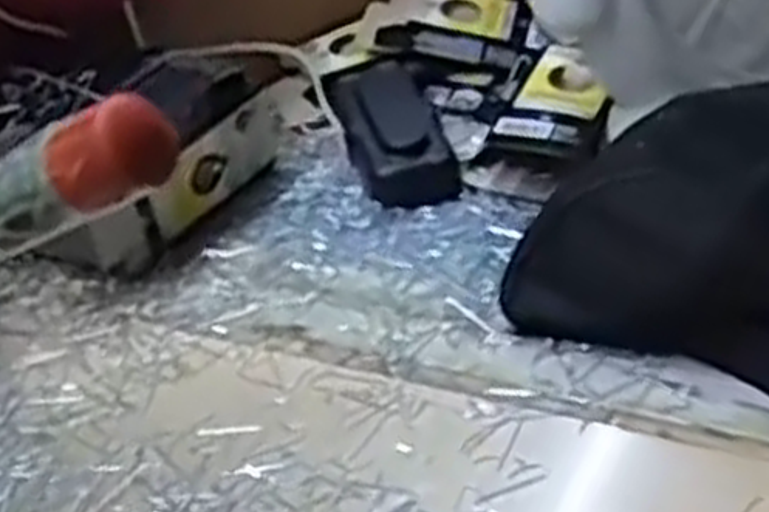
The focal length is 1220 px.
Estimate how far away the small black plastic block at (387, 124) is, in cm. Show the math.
Opposite edges: (362, 66), (425, 206)
True size ≈ 8.5 cm
Size in the image = √((425 - 362)² + (206 - 66)²) = 154 px
Depth = focal length · true size / size in the image = 1220 · 8.5 / 154 = 67.3 cm
